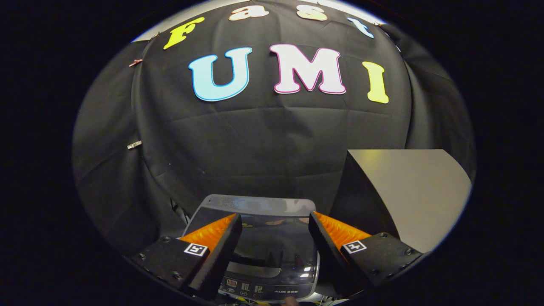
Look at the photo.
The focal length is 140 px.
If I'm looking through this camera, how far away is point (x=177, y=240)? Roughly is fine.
around 6 cm
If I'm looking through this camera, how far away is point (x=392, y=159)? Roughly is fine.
around 19 cm
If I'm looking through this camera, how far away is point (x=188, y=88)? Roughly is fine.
around 50 cm
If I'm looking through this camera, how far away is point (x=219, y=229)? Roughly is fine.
around 11 cm
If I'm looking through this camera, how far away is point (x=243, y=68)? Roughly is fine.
around 49 cm
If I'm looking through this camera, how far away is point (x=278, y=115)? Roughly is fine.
around 60 cm
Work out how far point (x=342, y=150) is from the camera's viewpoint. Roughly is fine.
around 69 cm
